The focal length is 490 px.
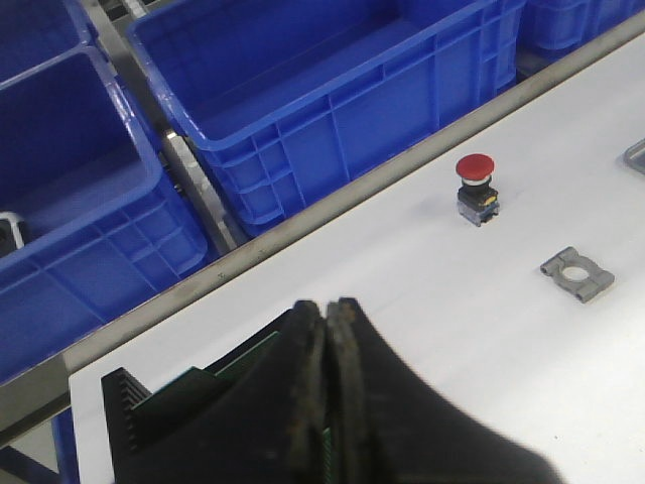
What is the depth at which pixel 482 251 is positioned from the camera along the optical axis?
53.4cm

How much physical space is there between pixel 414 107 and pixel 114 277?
0.396 meters

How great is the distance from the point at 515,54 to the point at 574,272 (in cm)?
30.8

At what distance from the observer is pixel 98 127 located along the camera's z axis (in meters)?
0.736

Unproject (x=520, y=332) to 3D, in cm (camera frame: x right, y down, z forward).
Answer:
(18.2, 10.4, 45.9)

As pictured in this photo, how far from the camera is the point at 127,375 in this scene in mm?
437

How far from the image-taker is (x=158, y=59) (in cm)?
71.8

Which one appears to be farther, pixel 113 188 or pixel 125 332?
pixel 113 188

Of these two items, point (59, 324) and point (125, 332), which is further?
point (125, 332)

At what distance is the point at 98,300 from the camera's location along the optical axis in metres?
0.543

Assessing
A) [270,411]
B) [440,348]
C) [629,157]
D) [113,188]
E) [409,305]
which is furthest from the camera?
[113,188]

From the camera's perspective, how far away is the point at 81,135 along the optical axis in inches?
28.82

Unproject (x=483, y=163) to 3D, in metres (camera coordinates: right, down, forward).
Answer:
(0.167, -0.058, 0.518)

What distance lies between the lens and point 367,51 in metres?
0.790

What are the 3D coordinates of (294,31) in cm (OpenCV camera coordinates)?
(-4.6, -30.1, 79.6)

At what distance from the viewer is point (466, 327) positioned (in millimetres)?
477

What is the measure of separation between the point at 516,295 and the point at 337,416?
431 mm

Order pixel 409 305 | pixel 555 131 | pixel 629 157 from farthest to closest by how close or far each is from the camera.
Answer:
pixel 555 131 → pixel 629 157 → pixel 409 305

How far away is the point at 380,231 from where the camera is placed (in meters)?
0.597

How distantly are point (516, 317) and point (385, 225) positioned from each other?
0.622 feet

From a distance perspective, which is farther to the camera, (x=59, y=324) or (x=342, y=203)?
(x=342, y=203)

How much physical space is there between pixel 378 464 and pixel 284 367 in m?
0.029

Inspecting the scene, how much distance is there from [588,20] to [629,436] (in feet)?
1.762
